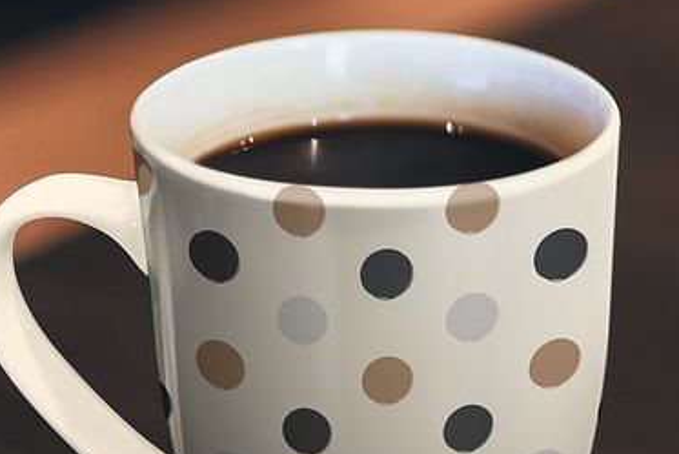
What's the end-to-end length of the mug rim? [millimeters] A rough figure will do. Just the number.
83
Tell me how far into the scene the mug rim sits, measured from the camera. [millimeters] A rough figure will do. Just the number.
457
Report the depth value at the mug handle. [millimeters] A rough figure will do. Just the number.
501
